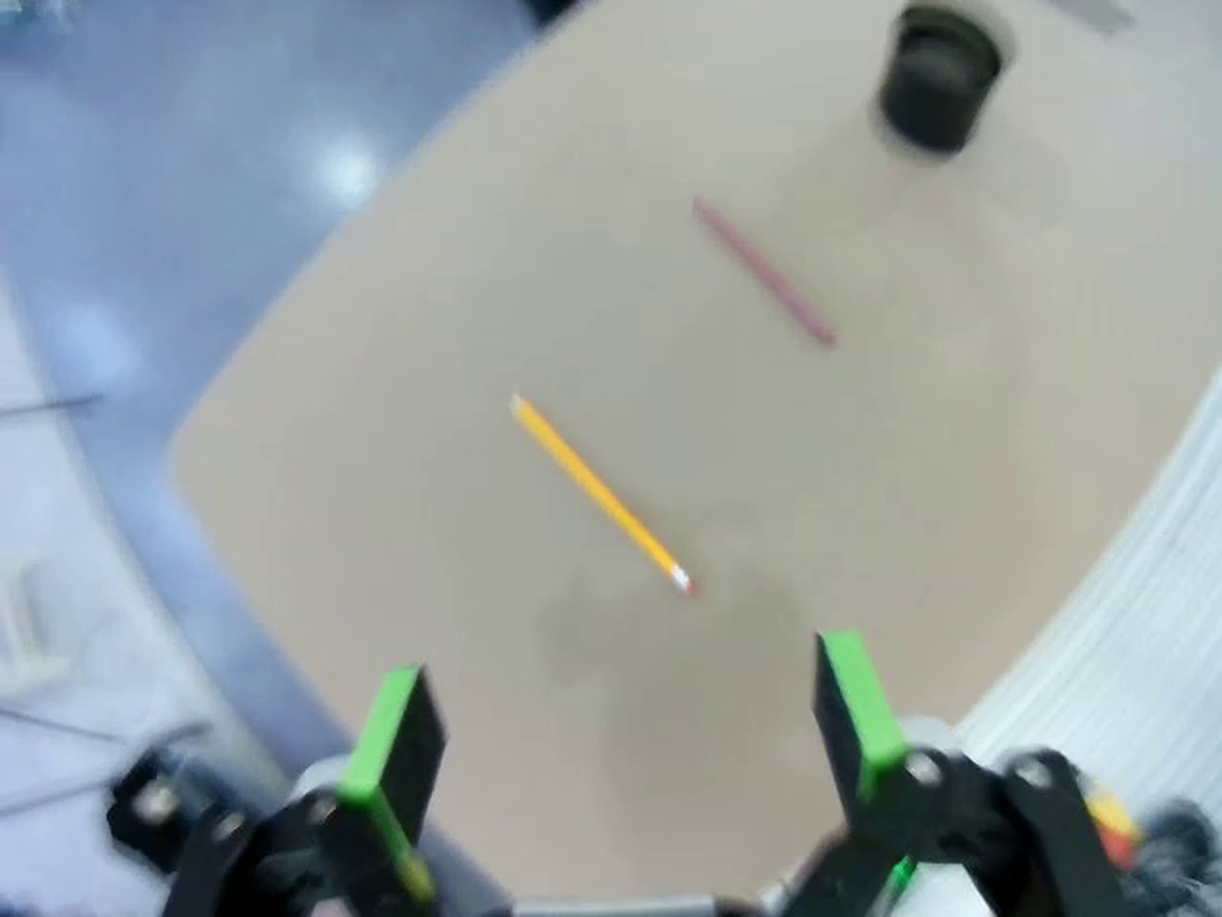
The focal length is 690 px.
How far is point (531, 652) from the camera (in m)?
0.47
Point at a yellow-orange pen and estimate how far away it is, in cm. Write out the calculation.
Position in the image: (531, 421)
Endpoints: (513, 400), (693, 592)
Span in pixels = sqrt((693 - 513)^2 + (592 - 400)^2) = 263 px
Real span ≈ 18.2 cm
Distance from the camera = focal length * real span / span in pixels = 690 * 18.2 / 263 = 47.7 cm
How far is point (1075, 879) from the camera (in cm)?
6.6
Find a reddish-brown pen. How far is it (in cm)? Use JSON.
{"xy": [707, 211], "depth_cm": 47.5}
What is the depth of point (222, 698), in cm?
159.0
